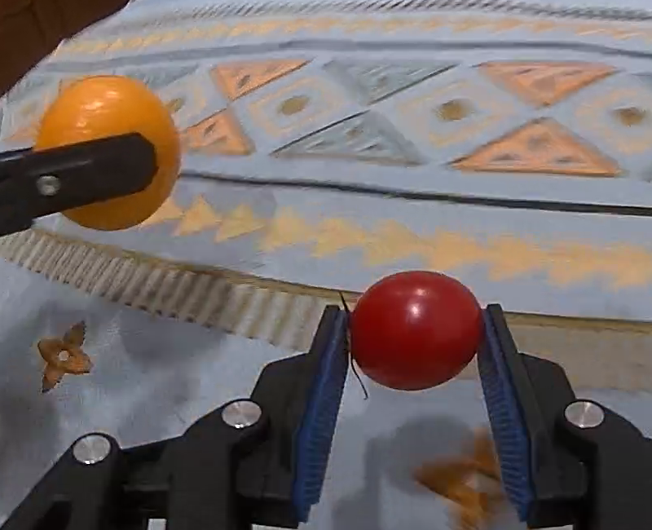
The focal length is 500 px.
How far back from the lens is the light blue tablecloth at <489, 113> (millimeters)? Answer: 256 mm
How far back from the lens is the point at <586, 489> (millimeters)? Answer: 65 mm
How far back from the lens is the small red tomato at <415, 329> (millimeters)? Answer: 107 mm
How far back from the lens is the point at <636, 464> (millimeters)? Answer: 62 mm
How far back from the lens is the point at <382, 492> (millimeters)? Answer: 160 mm
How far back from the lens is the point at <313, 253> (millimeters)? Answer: 232 mm
